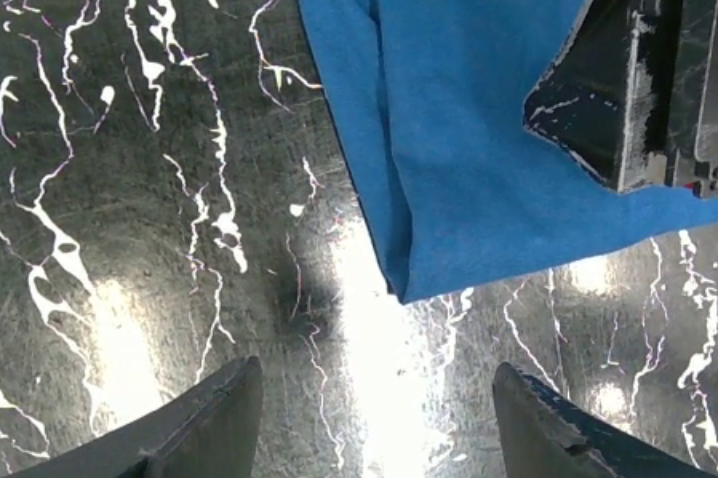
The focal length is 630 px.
- Determine the axial distance between the fingertips and the blue cloth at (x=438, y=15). Tell me briefly.
- About 178 millimetres, forward only.
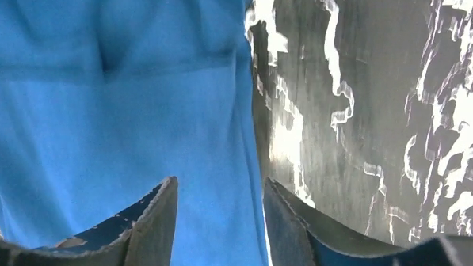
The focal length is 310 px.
- Determine the axial distance between the fingertips and the blue cloth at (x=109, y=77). Tell me briefly.
- About 87 millimetres, forward only.
